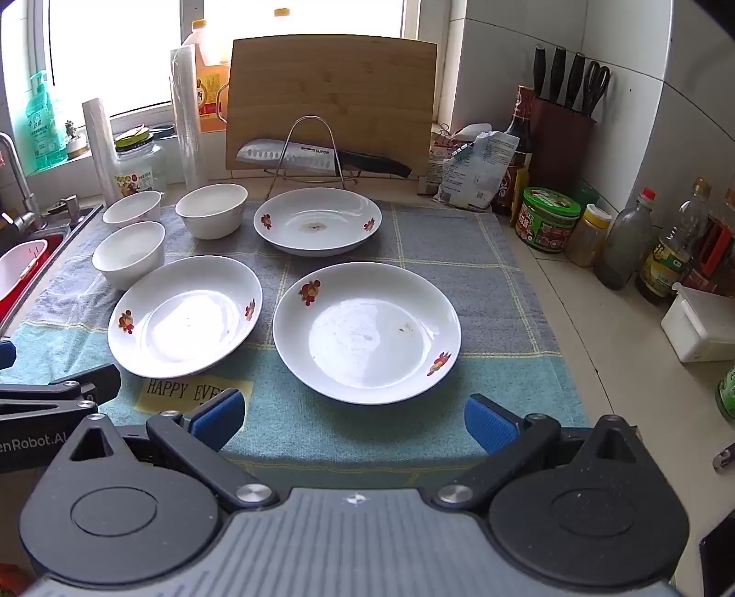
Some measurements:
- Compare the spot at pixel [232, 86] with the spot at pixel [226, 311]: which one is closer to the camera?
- the spot at pixel [226, 311]
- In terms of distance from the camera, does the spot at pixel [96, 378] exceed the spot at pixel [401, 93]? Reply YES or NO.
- NO
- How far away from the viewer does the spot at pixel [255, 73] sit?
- 463 mm
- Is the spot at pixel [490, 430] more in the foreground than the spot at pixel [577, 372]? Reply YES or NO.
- YES
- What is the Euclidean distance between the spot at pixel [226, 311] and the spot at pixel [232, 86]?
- 413 mm
